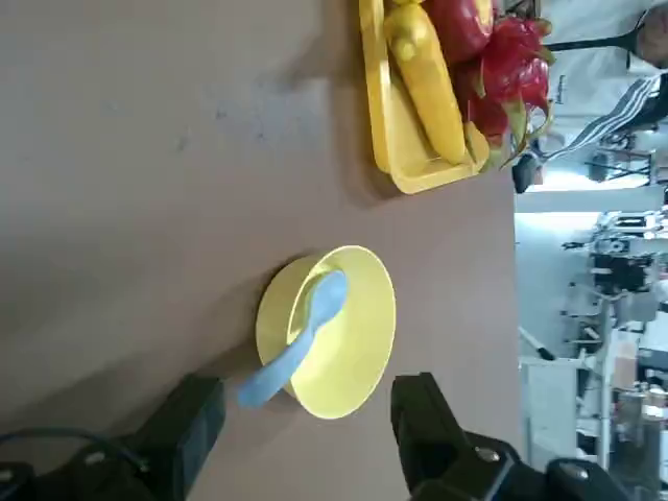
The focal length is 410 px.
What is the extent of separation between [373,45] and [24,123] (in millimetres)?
248

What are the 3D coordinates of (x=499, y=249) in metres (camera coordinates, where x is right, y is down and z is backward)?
(0.262, -0.008, -0.652)

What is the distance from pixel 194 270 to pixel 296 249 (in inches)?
3.32

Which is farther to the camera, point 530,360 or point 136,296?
point 530,360

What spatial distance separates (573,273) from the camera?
5157 millimetres

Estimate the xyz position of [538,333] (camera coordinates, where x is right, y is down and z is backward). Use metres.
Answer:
(2.105, 0.826, -4.208)

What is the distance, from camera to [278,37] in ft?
0.910

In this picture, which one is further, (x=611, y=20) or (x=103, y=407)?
(x=611, y=20)

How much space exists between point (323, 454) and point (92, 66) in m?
0.315

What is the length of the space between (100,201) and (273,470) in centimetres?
22.0

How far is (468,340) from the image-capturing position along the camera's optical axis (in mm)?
569

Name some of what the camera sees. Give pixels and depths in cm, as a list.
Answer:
- rectangular yellow fruit tray [392,136]: 33.6 cm
- yellow bowl [349,323]: 33.5 cm
- pale spoon [296,344]: 23.4 cm

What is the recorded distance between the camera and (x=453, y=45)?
36.8 cm

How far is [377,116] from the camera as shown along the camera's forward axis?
343mm

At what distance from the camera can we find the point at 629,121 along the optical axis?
3.748ft

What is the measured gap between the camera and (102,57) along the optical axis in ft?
0.637

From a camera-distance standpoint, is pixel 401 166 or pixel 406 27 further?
pixel 401 166

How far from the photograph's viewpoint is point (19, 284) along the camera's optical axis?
17.4cm
